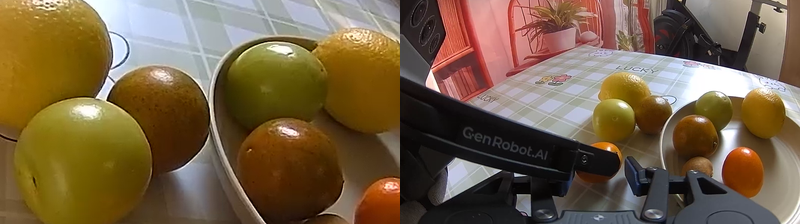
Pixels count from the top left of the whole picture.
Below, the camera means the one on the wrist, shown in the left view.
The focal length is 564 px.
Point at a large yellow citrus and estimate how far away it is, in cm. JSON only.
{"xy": [34, 55], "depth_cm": 18.9}
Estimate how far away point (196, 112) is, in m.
0.21
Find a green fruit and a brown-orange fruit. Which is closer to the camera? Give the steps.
Green fruit: pixel (83, 164), depth ≈ 16.9 cm
Brown-orange fruit: pixel (162, 108), depth ≈ 20.6 cm
Comparison: 16.9 < 20.6
Answer: green fruit
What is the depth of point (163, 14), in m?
0.32
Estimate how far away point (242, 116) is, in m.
0.25
